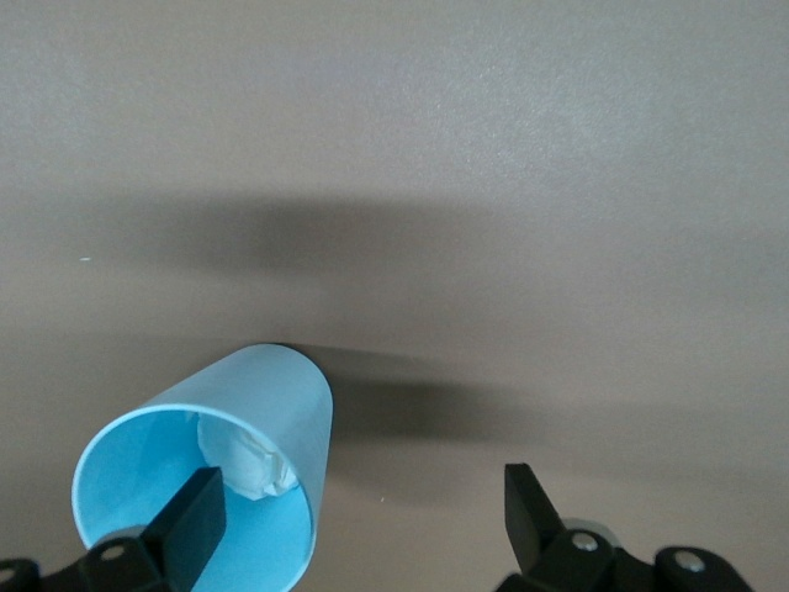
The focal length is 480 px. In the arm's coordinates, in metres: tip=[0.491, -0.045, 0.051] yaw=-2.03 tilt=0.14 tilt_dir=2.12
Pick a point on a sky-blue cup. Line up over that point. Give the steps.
Sky-blue cup: pixel (266, 389)
Spot straight below the gripper: (382, 397)
Gap right in the image ~ -0.036 m
Gap up in the image ~ 0.026 m
Image right, in the arm's axes = (cos(yaw), sin(yaw)) = (cos(-2.03), sin(-2.03)) = (-0.443, -0.896)
Image up, in the arm's axes = (-sin(yaw), cos(yaw)) = (0.896, -0.443)
Move = gap right * image right + gap up * image up = -0.036 * (-0.443, -0.896) + 0.026 * (0.896, -0.443) = (0.039, 0.021) m
Target = tip + move = (0.491, -0.045) + (0.039, 0.021) = (0.530, -0.024) m
Length of the move = sqrt(0.039**2 + 0.021**2) = 0.044 m
Lined up to begin with (within 0.02 m)? 0.044 >= 0.02, so no
